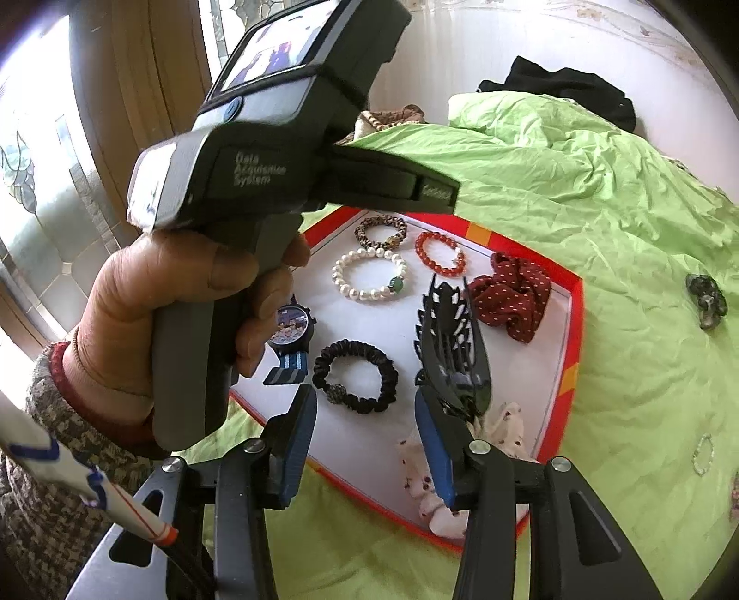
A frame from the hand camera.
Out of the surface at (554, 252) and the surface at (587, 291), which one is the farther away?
surface at (554, 252)
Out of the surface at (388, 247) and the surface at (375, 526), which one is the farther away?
surface at (388, 247)
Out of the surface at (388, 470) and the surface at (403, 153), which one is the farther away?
surface at (403, 153)
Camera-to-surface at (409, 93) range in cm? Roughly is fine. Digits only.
83
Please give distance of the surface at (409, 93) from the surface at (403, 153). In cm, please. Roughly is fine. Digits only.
68
